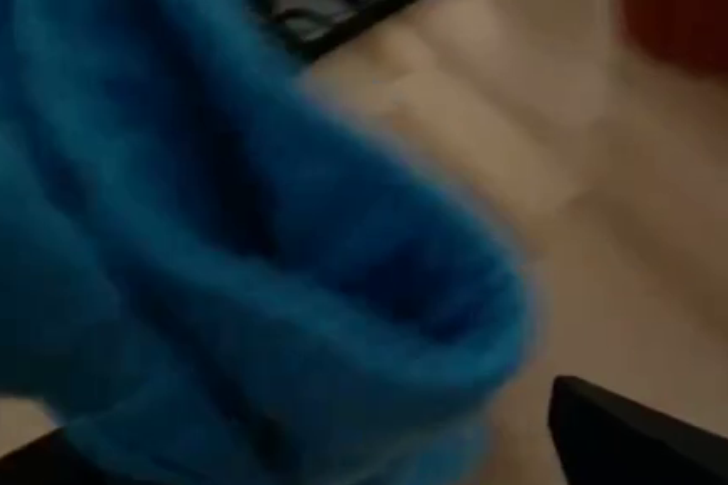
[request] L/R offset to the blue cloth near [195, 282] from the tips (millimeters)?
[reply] Left: 24mm
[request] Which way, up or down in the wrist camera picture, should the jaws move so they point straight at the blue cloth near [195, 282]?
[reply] Up
